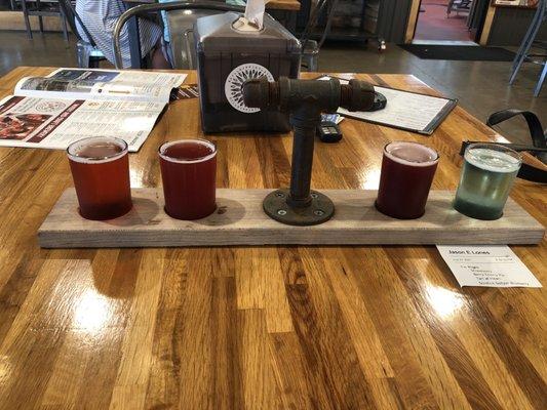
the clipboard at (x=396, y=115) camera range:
113.8 centimetres
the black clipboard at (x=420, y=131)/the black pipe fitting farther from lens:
the black clipboard
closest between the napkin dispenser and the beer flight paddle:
the beer flight paddle
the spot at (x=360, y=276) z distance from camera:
75.5 centimetres
